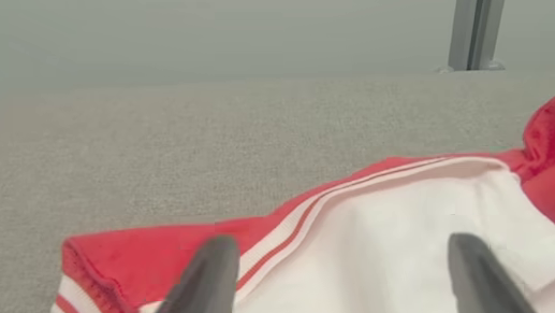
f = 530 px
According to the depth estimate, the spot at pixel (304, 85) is 42.1 centimetres from the camera.
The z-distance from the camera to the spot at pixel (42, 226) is 27.2 centimetres.
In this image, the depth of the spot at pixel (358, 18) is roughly 71.3 centimetres.
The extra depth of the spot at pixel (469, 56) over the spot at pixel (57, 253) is 50.1 centimetres.
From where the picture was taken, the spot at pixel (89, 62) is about 74.3 centimetres away.
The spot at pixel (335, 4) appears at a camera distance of 70.4 centimetres.
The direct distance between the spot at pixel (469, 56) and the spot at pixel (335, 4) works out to 21.4 centimetres.
